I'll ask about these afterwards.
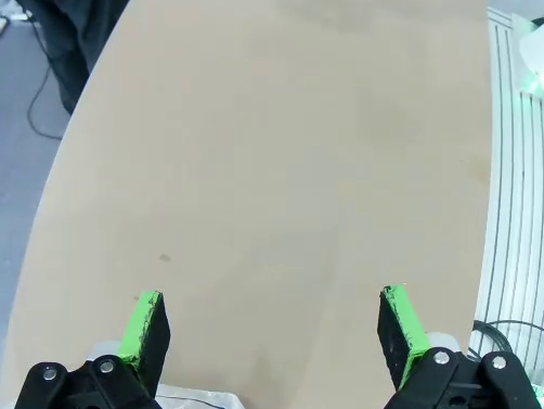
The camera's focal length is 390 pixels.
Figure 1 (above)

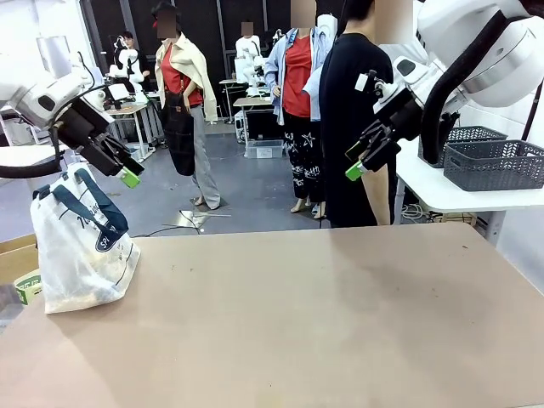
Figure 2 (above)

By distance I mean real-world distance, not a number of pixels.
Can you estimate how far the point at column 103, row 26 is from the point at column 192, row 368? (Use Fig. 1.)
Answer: 31.7 in
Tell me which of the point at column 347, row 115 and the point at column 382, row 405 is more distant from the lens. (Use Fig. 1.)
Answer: the point at column 347, row 115
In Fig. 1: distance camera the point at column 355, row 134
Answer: 20.2 in
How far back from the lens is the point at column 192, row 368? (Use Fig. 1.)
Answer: 17.0 in
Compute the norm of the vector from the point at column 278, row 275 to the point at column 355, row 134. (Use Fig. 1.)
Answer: 8.4 in
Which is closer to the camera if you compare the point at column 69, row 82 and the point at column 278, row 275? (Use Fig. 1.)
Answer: the point at column 278, row 275
